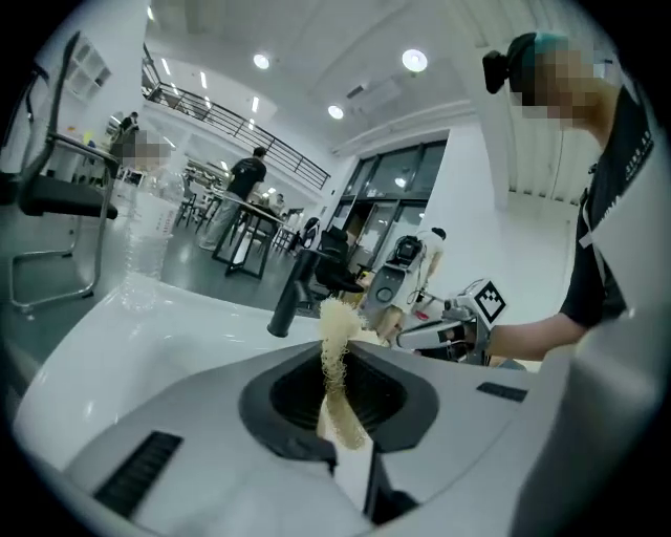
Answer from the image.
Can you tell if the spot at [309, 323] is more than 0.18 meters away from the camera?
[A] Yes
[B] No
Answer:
[A]
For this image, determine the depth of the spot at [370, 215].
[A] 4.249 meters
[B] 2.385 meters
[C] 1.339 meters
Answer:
[A]
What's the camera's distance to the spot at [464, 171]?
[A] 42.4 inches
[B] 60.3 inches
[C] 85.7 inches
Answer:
[C]
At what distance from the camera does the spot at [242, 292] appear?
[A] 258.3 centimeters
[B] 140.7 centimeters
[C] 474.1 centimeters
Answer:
[B]
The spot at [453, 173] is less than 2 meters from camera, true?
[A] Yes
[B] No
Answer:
[B]
